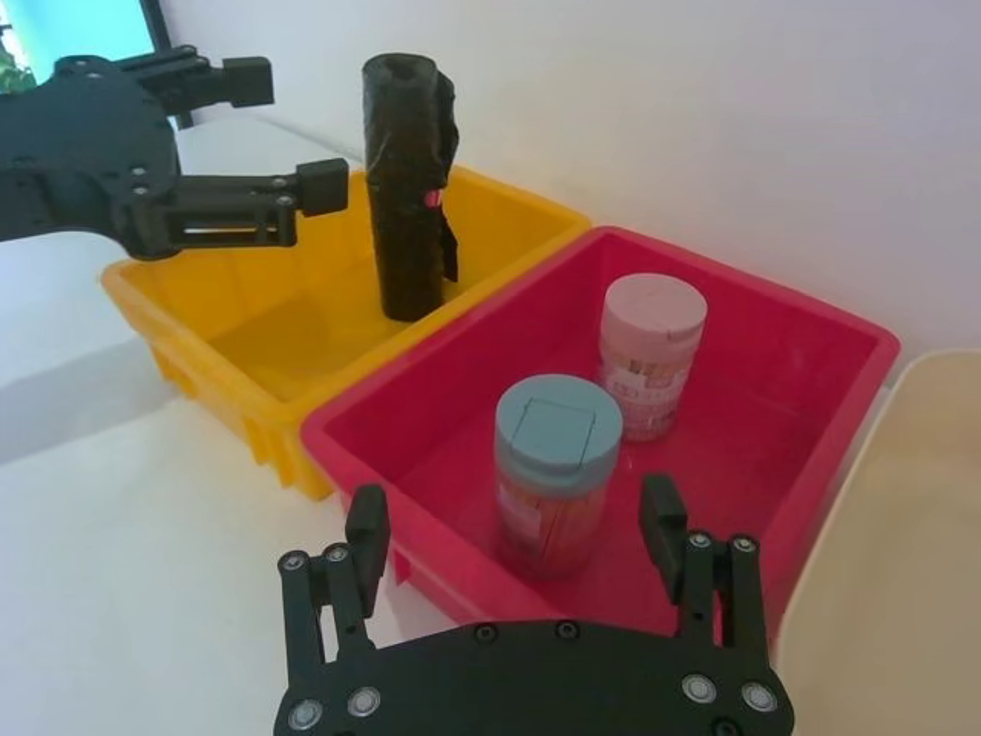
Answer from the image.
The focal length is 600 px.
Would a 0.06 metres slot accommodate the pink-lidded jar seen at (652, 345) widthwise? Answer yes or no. yes
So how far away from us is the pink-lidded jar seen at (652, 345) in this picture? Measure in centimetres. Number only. 28.3
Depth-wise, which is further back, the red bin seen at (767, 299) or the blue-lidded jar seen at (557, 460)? red bin
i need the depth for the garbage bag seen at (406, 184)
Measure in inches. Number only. 13.4
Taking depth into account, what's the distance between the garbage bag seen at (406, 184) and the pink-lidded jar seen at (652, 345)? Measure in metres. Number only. 0.165
